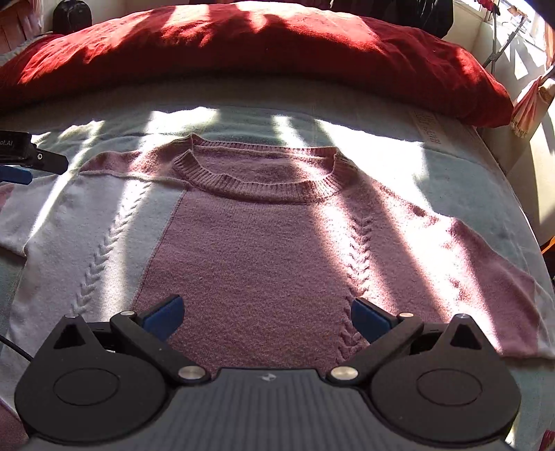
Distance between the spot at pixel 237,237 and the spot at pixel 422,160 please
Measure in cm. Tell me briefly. Straight line: 32.2 cm.
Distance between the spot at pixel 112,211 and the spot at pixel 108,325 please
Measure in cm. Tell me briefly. Straight line: 20.8 cm.
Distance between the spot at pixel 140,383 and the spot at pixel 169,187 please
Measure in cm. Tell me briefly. Straight line: 24.8 cm.
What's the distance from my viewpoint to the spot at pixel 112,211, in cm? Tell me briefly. Somewhere near 24.3 cm.
